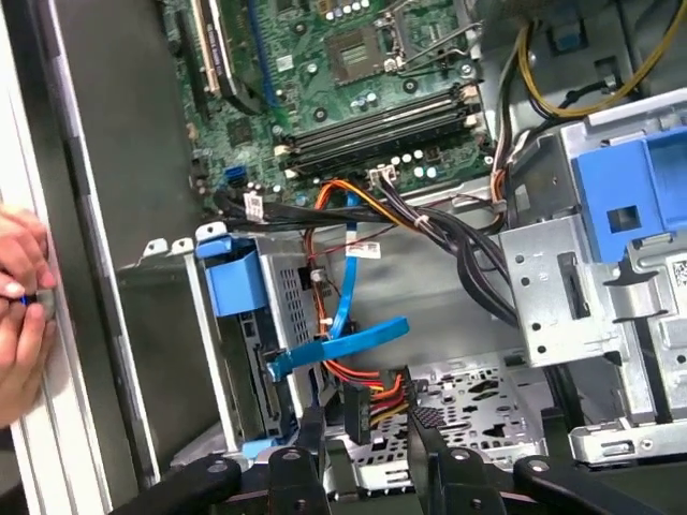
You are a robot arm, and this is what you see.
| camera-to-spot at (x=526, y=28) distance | 30.3 cm. |
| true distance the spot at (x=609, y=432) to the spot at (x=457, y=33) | 27.5 cm. |
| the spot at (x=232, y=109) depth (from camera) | 36.8 cm. |
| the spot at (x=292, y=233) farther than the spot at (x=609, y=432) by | 15.4 cm. |
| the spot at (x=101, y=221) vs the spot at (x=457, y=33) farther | The spot at (x=457, y=33). |
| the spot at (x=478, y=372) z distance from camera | 33.2 cm. |
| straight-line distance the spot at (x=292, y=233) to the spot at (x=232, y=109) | 13.1 cm. |
